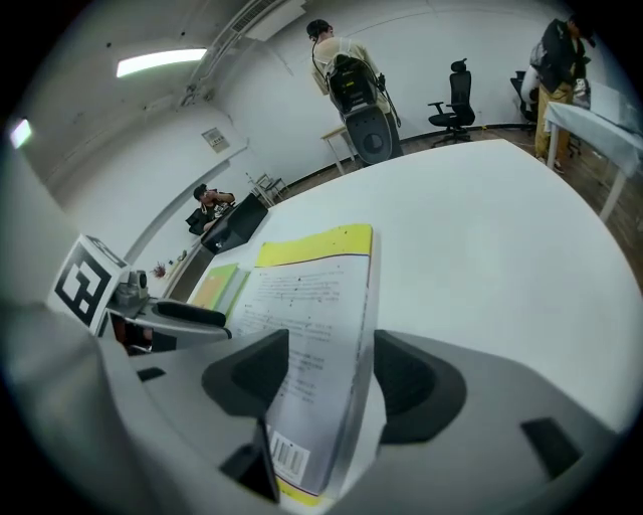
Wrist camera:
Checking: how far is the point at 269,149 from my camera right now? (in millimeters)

Estimated at 2924 mm.

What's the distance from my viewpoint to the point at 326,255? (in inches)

Roughly 7.1 in.

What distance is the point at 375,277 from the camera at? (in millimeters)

143 mm, roughly.

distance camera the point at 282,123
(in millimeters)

Estimated at 2417 mm.

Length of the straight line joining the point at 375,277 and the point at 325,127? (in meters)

It's about 3.341 m.

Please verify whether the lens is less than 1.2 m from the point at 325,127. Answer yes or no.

No

